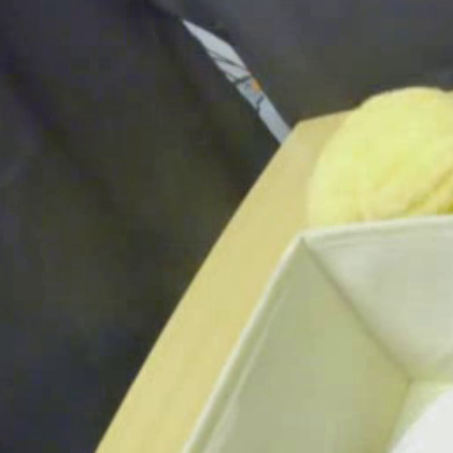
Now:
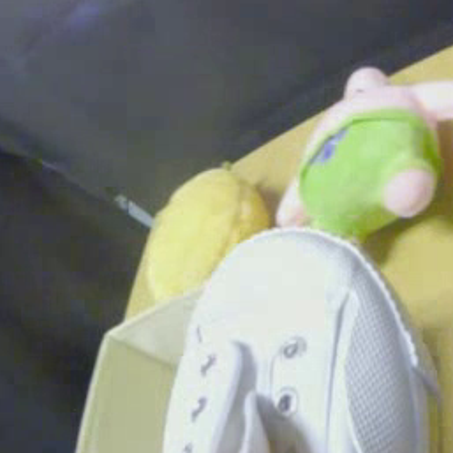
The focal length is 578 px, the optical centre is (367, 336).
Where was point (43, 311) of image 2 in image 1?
[134, 178]
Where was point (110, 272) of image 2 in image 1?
[219, 171]
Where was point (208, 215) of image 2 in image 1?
[432, 134]
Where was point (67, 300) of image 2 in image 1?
[161, 186]
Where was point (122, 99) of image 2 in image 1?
out of view
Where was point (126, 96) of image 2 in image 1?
out of view
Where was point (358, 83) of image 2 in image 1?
out of view
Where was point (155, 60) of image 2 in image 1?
out of view
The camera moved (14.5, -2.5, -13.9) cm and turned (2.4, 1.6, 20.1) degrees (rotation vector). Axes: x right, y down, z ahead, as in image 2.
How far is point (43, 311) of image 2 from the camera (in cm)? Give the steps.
In image 1: (134, 178)
Lens distortion: too large to triangulate
Estimated depth: about 89.9 cm
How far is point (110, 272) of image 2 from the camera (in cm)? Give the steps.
In image 1: (219, 171)
Lens distortion: too large to triangulate
Estimated depth: about 103.3 cm
